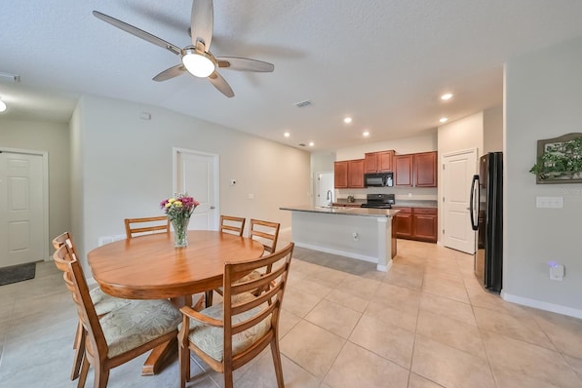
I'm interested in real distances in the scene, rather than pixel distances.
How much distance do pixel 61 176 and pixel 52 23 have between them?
340 cm

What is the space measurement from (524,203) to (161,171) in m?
4.89

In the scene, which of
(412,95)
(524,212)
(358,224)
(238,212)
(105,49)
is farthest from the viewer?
(238,212)

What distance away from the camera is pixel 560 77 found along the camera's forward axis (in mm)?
2128

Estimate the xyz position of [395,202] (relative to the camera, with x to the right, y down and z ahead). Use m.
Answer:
(2.79, 0.22, 5.64)

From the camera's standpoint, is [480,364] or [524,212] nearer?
[480,364]

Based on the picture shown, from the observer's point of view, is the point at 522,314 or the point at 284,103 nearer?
the point at 522,314

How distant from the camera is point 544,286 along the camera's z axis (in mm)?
2238

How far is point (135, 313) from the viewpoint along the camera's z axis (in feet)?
4.23

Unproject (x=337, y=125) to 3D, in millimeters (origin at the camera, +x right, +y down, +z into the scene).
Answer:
(979, -1469, 4384)

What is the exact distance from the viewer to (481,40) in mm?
1990

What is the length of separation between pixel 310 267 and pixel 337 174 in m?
3.77

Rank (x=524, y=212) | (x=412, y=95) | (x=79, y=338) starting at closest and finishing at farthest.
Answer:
(x=79, y=338) < (x=524, y=212) < (x=412, y=95)

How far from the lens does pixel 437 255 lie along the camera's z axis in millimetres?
3899

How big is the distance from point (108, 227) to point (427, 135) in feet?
22.0

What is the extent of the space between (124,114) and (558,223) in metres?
5.52

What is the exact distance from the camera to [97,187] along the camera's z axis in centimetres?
279

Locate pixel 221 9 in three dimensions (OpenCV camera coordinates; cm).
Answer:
(-54, -143, 154)

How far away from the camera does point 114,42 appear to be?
1.84 metres

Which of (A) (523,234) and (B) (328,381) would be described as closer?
(B) (328,381)

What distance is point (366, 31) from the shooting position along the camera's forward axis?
72.0 inches

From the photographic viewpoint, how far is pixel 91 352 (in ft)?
3.58

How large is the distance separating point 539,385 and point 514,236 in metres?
1.51
